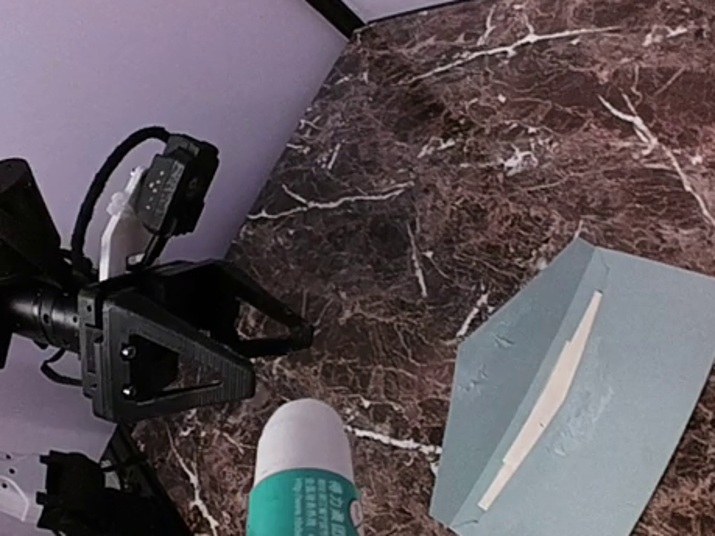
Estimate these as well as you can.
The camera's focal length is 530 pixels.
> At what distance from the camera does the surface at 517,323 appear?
about 0.343 m
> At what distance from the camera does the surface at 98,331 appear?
about 0.233 m
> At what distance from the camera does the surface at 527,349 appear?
about 0.343 m
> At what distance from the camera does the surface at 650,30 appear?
about 0.401 m
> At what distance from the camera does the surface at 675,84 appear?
about 0.363 m
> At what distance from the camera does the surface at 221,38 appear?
about 0.706 m
